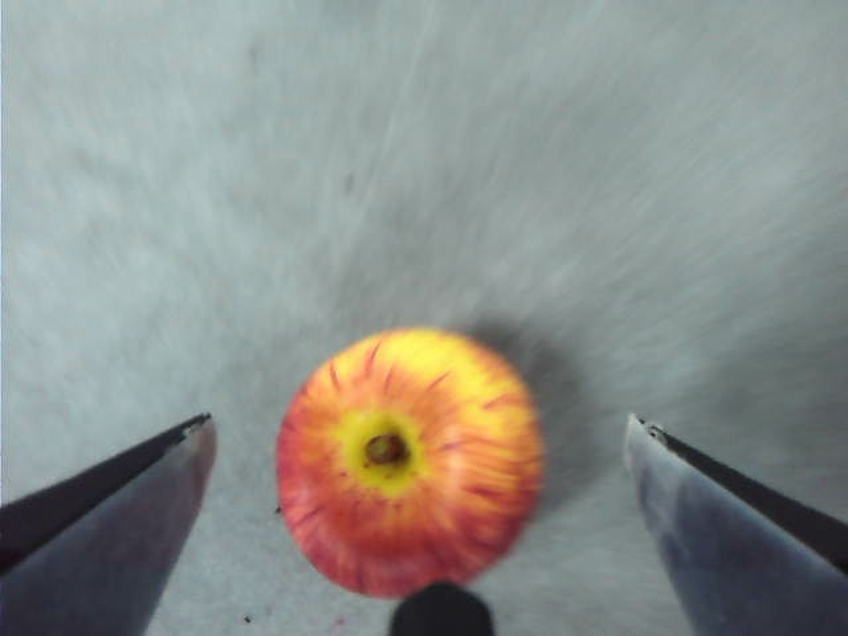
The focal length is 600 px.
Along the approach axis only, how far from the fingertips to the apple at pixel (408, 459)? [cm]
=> 0.6
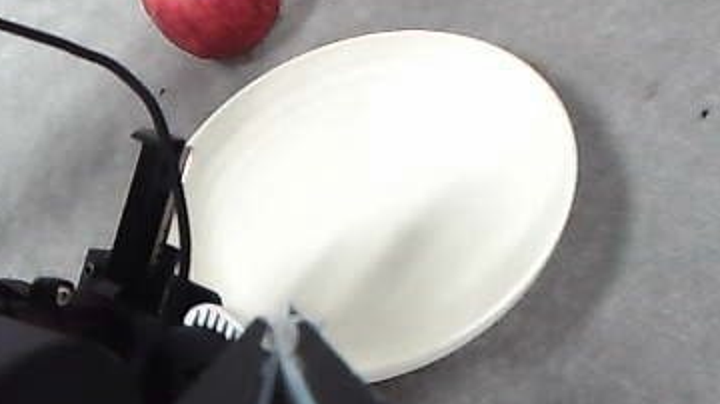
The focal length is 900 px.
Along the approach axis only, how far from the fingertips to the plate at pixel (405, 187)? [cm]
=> 29.1
